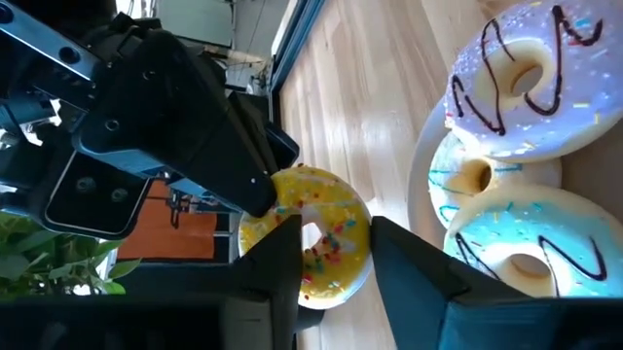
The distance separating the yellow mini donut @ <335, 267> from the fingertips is 13 mm.
